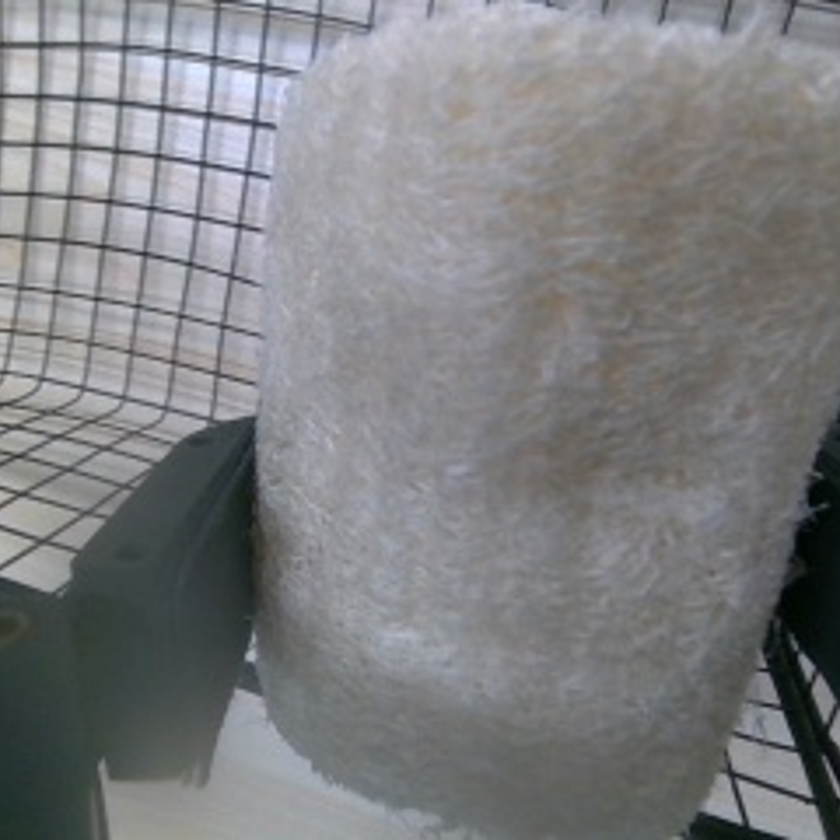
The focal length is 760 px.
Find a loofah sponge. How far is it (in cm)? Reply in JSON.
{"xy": [582, 190], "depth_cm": 5.6}
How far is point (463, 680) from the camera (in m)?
0.07
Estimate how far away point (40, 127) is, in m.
0.20
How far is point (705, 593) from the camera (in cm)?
6.9
